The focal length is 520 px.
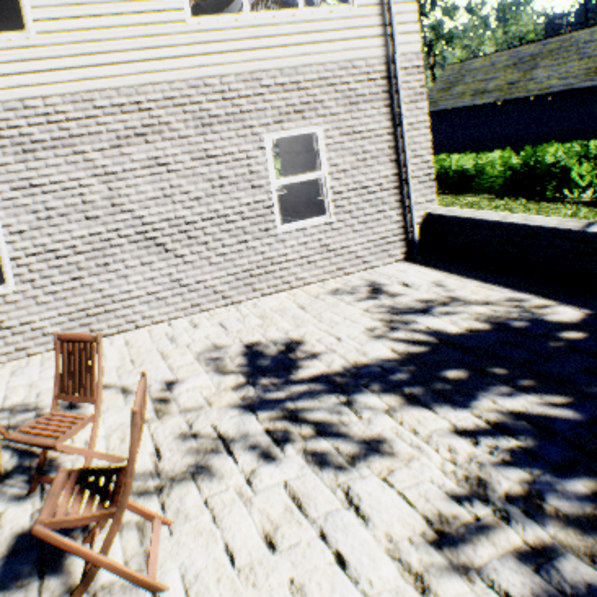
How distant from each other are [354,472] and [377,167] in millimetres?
5949

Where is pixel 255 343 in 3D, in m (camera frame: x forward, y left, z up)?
(6.72, 0.58, -0.52)

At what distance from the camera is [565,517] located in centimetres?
361

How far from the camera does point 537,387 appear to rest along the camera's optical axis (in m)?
5.06

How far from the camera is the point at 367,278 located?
880cm

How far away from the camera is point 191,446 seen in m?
4.69

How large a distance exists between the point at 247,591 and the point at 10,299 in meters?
5.39

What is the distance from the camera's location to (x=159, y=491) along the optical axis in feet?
13.6

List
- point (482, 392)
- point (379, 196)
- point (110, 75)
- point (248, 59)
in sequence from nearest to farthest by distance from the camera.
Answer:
1. point (482, 392)
2. point (110, 75)
3. point (248, 59)
4. point (379, 196)

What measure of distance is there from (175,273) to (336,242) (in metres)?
2.78

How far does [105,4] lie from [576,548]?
24.6 feet

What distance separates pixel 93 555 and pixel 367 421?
245 centimetres

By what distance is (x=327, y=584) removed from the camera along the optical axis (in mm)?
3270

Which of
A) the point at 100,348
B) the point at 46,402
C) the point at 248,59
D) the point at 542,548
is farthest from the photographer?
the point at 248,59

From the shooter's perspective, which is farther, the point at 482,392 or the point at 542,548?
the point at 482,392

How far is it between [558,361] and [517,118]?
63.4ft

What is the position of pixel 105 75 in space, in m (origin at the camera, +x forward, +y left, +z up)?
(6.66, 2.71, 3.12)

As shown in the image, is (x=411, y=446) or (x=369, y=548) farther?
(x=411, y=446)

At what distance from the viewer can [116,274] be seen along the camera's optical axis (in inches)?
292

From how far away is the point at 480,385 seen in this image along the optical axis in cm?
518

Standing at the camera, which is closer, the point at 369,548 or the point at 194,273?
the point at 369,548

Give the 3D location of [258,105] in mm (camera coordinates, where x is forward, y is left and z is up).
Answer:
(7726, 627, 3012)

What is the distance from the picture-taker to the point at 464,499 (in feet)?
12.5
